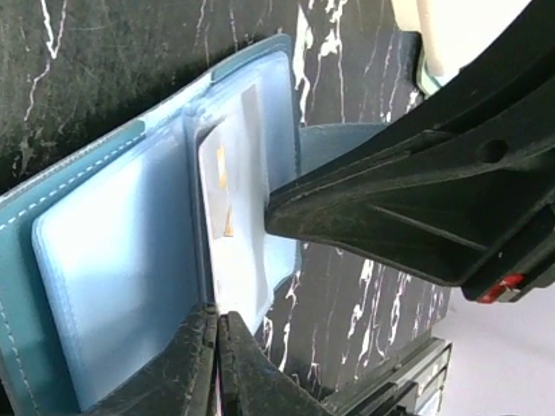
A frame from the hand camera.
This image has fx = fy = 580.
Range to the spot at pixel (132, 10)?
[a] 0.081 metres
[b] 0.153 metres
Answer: [b] 0.153 metres
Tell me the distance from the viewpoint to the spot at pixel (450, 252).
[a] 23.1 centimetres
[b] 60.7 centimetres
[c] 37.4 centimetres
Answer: [a] 23.1 centimetres
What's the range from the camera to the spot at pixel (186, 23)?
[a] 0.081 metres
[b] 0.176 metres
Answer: [b] 0.176 metres
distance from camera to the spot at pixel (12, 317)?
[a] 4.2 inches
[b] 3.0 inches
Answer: [a] 4.2 inches
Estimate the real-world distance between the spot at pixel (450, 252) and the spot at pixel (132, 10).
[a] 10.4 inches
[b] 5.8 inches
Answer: [b] 5.8 inches
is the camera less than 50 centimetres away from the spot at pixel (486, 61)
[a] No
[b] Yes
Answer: [b] Yes
